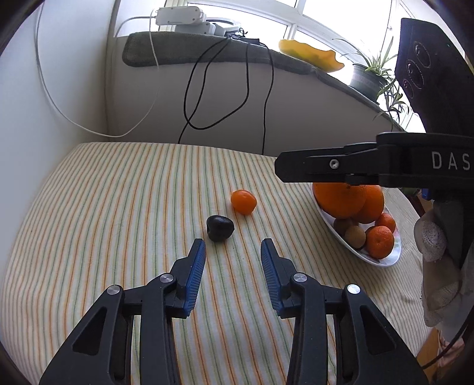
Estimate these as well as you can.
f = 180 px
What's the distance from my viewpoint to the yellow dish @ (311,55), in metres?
0.317
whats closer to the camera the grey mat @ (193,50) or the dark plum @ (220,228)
dark plum
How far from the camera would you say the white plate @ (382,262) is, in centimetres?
15.5
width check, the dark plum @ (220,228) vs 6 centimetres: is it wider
No.
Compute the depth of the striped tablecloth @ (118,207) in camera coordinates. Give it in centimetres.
16.5
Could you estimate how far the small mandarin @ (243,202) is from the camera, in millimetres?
191
